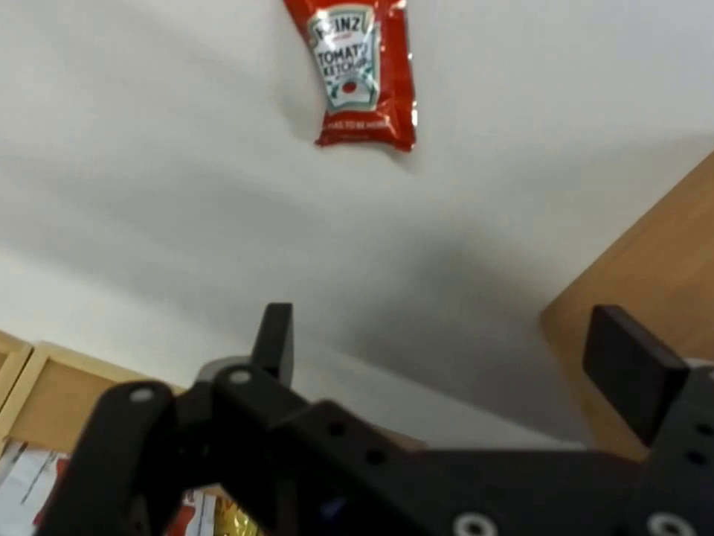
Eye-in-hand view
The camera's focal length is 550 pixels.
1. Depth reading at the Heinz ketchup packet located at <362, 79>?
[1] 11.3 in
[2] 7.3 in
2
2. Guess how far the spot at pixel <103, 225> is from the lens.
[1] 5.1 in
[2] 8.8 in
[3] 1.7 in
[4] 3.0 in
2
3. The spot at pixel <27, 327> and the spot at pixel <203, 184>: which is further from the camera?
[1] the spot at pixel <27, 327>
[2] the spot at pixel <203, 184>
1
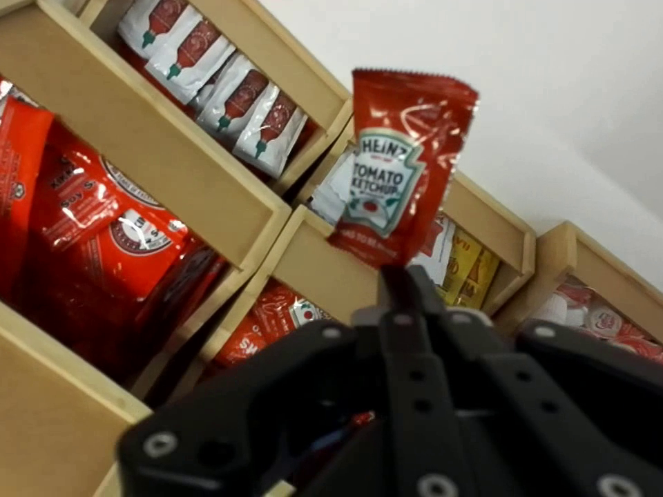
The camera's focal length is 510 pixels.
4. Depth reading at the spot at pixel <537, 429>?
[1] 9.3 in
[2] 5.5 in
[3] 3.3 in
3
5. Guess how far the spot at pixel <408, 31> is from the lens.
[1] 12.8 in
[2] 2.0 in
[3] 3.7 in
[4] 6.8 in
1
6. The spot at pixel <21, 466> and the spot at pixel <657, 181>: which is further from the camera?
[1] the spot at pixel <21, 466>
[2] the spot at pixel <657, 181>
2
